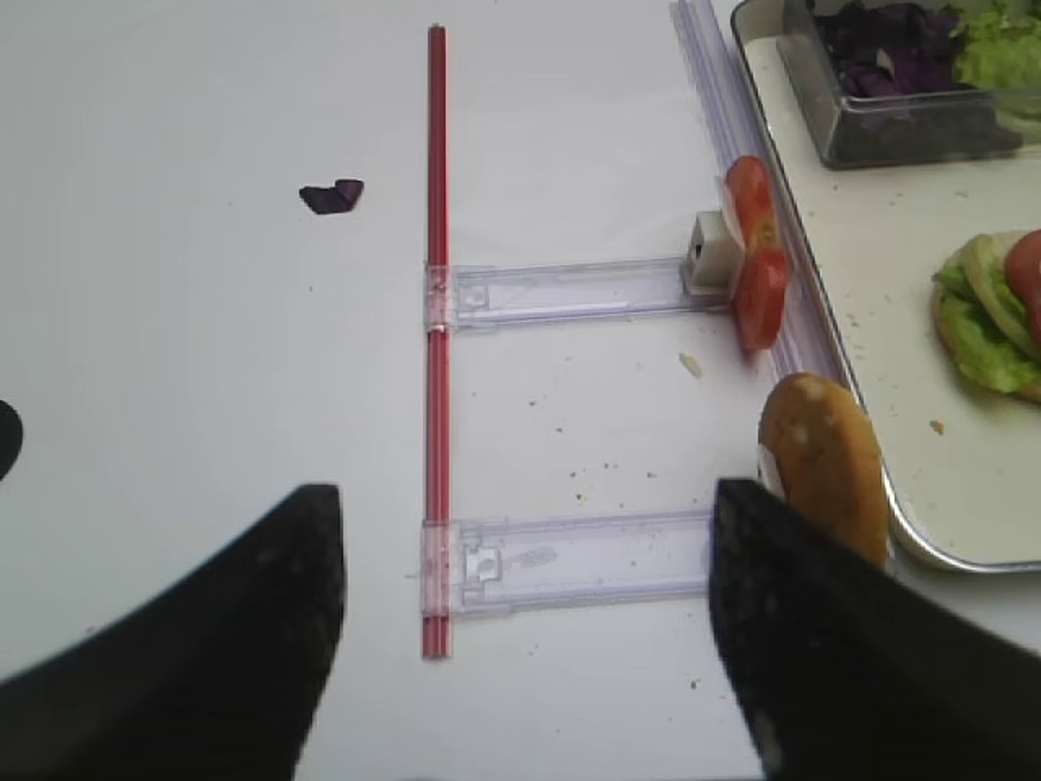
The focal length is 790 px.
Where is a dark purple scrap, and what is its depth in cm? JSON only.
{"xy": [334, 196], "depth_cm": 45.2}
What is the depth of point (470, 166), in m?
0.462
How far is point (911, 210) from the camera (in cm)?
42.8
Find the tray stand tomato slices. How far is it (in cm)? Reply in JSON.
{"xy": [757, 251], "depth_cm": 35.2}
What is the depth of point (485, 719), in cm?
30.1
